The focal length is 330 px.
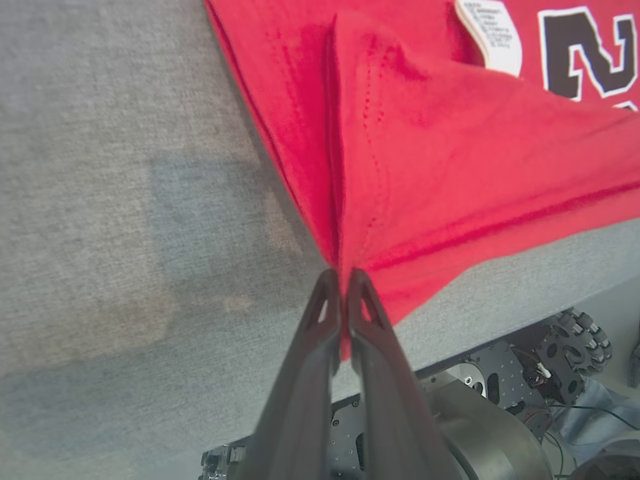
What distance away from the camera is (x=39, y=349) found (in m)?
0.108

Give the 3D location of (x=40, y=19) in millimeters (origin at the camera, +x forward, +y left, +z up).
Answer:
(95, 77, 61)

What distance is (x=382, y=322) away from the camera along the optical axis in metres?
0.080

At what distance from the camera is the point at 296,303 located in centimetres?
13.0

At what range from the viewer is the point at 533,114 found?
0.139 m

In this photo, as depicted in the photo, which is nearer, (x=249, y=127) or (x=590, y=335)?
(x=249, y=127)

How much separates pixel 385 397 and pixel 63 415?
11.5 centimetres

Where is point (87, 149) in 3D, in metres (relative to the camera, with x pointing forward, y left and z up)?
(0.103, 0.069, 0.027)

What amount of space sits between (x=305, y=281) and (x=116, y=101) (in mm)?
84

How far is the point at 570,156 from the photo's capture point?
14.8 centimetres

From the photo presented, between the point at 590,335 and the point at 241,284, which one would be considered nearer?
the point at 241,284

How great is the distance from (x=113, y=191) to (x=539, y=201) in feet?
0.589

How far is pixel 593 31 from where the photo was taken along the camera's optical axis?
0.146 meters

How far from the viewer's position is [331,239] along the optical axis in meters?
0.121

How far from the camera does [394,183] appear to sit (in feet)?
0.381

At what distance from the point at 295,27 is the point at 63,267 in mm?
106

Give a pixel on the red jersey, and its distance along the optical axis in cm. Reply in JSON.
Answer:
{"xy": [459, 167], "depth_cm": 13.3}

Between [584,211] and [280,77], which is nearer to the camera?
[280,77]
